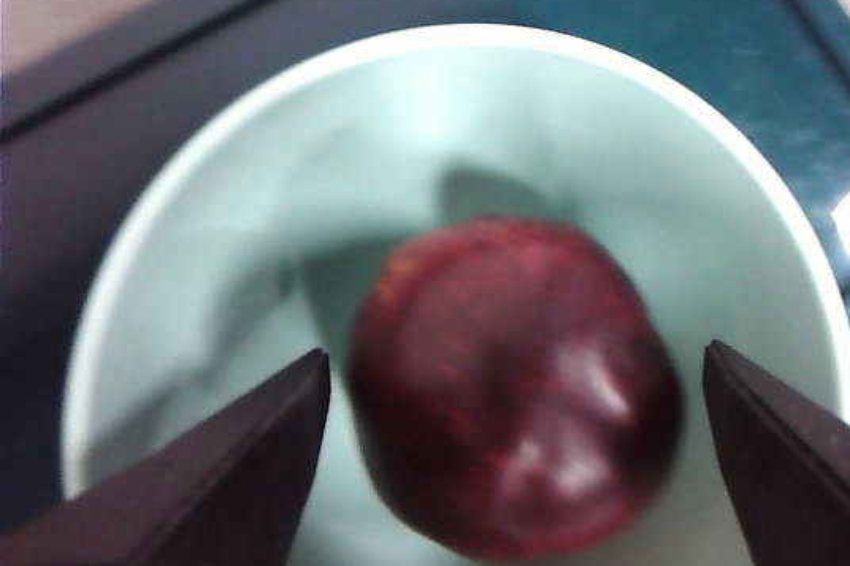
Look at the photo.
Operator: How far does the hand need to go straight ahead to be even with the bowl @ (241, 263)? No need to be exact. Use a full sentence.
Robot: For the fingertips to be even with the bowl, the arm must advance 0.02 meters.
Operator: Need to know: does aligning with the bowl require a leftward move of the jaws? Reply YES or NO.
Robot: YES
Operator: Depth to the red apple, please. No need to be exact. Use a full sentence.
Robot: The distance between the camera and the red apple comes out to 0.11 meters.
